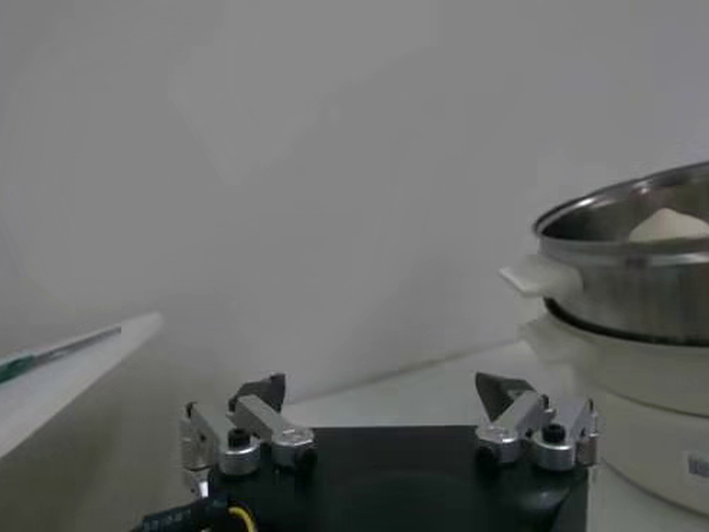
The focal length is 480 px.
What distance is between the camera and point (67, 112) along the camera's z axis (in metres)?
0.668

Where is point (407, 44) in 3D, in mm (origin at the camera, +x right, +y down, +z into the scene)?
(73, -302, 654)

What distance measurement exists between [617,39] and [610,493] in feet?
1.898

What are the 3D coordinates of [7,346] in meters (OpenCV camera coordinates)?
(-0.540, 0.125, 0.731)

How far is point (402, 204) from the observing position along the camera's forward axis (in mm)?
696

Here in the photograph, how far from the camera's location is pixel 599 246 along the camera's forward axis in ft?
1.107

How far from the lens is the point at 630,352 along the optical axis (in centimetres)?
34.3

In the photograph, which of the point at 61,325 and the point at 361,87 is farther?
the point at 61,325

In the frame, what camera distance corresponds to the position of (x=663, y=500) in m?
0.367

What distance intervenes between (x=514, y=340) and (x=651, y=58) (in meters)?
0.435

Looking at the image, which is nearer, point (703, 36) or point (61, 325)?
point (703, 36)

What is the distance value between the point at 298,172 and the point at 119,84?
0.902 ft

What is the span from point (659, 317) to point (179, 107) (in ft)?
2.048

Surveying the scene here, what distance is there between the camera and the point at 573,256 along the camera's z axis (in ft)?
1.193

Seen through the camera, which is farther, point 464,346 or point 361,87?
point 464,346

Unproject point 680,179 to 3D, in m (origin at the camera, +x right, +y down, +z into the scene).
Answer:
(0.348, -0.091, 0.507)

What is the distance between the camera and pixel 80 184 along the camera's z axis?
688 mm

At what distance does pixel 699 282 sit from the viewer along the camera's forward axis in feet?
0.974

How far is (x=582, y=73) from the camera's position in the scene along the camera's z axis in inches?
25.91

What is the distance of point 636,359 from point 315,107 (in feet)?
1.664

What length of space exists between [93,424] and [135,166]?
41.9 centimetres
